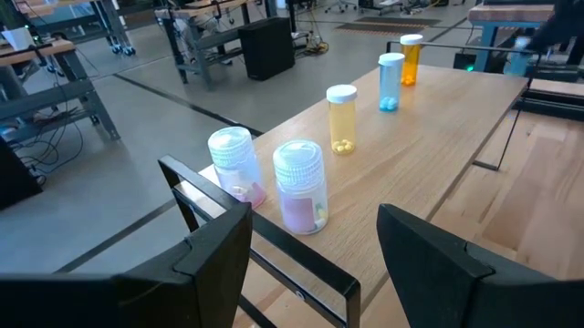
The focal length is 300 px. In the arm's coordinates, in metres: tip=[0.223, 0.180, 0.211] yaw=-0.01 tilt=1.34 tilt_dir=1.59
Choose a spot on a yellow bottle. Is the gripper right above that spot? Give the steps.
Yellow bottle: at (341, 94)
Spot straight below the gripper: (329, 295)
Gap right in the picture ≈ 0.030 m
Gap up in the picture ≈ 0.171 m
Picture right, in the arm's axes = (cos(yaw), sin(yaw)) = (cos(-0.01), sin(-0.01)) = (1.000, -0.010)
Picture up, in the arm's axes = (-sin(yaw), cos(yaw)) = (0.010, 1.000)
Move = gap right * picture right + gap up * picture up = 0.030 * (1.000, -0.010) + 0.171 * (0.010, 1.000) = (0.032, 0.171) m
Target = tip + move = (0.223, 0.180) + (0.032, 0.171) = (0.255, 0.351) m
Length of the move = sqrt(0.032^2 + 0.171^2) = 0.174 m
Lined up (within 0.02 m)? 0.174 >= 0.02, so no
